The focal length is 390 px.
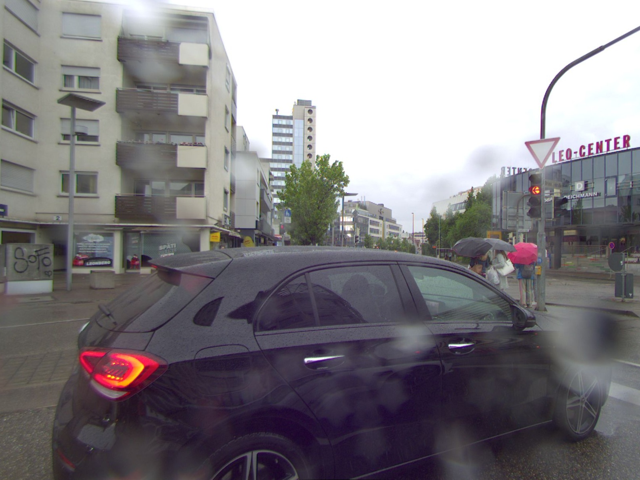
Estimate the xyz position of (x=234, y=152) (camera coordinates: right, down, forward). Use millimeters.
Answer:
(-6903, -6874, 32649)

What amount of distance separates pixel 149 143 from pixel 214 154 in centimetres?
374

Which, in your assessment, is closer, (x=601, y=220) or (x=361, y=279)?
(x=361, y=279)

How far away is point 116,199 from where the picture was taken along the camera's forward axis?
22.1 metres

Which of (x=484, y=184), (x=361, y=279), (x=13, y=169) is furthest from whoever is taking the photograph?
(x=484, y=184)

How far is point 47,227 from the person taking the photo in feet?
76.1

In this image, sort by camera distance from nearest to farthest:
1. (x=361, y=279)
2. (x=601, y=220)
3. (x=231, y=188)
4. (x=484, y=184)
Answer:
(x=361, y=279) < (x=231, y=188) < (x=601, y=220) < (x=484, y=184)

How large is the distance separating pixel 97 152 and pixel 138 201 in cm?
346

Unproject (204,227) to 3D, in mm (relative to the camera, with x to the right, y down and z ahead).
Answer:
(-6466, -670, 22689)

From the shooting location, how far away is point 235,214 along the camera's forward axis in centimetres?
3262

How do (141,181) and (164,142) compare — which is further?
(141,181)

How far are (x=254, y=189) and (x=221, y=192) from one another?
20.5 feet

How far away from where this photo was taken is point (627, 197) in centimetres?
3676

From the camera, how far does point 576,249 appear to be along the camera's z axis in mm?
46926

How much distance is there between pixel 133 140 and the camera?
72.5ft

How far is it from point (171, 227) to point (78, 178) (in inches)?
355

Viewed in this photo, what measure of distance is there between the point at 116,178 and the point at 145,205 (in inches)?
85.6

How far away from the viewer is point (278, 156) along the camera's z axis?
19.8m

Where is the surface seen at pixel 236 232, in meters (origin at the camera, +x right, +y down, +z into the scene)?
(-5.53, -0.50, 26.64)

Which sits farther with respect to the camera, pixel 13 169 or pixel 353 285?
pixel 13 169

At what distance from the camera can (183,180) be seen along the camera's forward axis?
24548 millimetres

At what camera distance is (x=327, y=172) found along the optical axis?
30824 mm

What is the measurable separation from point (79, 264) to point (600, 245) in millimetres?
48887
